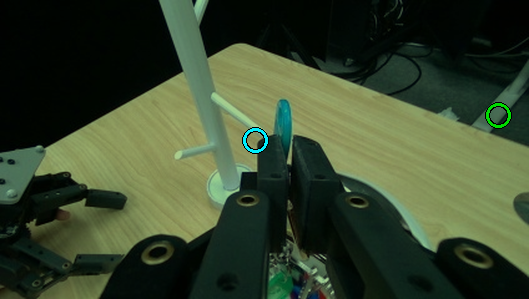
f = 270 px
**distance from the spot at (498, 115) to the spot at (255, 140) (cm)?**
133.0

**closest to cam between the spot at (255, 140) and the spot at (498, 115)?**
spot at (255, 140)

